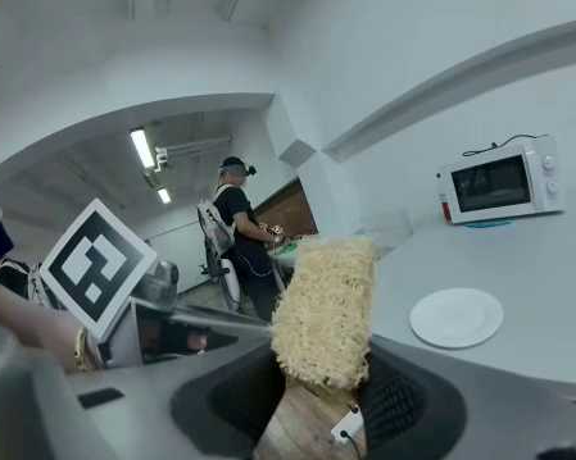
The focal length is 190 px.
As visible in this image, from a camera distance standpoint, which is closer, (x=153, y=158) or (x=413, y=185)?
(x=413, y=185)

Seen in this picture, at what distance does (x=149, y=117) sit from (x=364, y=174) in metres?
1.935

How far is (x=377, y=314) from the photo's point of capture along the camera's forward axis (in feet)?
1.122

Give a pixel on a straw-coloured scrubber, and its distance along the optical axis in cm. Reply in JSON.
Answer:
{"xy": [325, 308], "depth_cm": 9.3}

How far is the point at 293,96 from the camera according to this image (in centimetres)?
166.6

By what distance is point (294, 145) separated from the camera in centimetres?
169.9

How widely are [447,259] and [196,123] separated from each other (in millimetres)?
4289

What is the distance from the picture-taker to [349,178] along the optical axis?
169.2cm

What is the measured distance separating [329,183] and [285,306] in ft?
5.501

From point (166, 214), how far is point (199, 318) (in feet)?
19.992

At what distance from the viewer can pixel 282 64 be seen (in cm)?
173.9

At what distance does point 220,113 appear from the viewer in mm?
3231

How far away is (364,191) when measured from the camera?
1.583m

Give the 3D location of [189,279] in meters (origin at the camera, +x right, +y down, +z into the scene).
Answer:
(-2.762, 1.344, 5.054)

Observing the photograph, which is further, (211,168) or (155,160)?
(211,168)

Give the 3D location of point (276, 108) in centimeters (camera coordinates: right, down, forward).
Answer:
(-13.4, -118.4, 173.9)

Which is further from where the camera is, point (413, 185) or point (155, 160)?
point (155, 160)

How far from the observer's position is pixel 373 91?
42.21 inches
